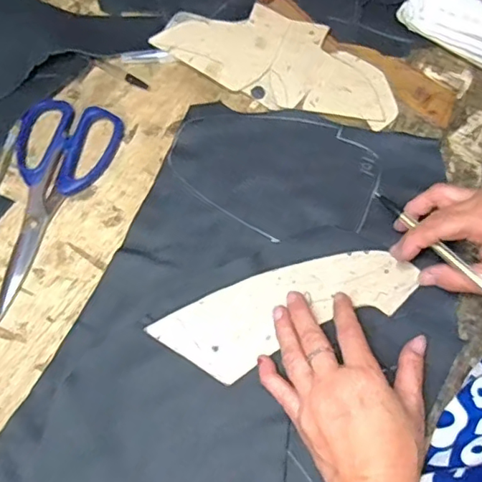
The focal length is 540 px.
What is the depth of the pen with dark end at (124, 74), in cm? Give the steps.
Opposite edges: (95, 59), (148, 89)
Actual span ≈ 5.3 cm
Apparent span = √((148 − 95)² + (89 − 59)²) = 61 px
Depth = focal length × actual span ÷ apparent span = 540 × 5.3 ÷ 61 = 46.9 cm
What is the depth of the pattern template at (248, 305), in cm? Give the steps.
Opposite edges: (187, 360), (411, 263)
Actual span ≈ 18.0 cm
Apparent span = √((411 − 187)² + (360 − 263)²) = 244 px
Depth = focal length × actual span ÷ apparent span = 540 × 18.0 ÷ 244 = 39.8 cm
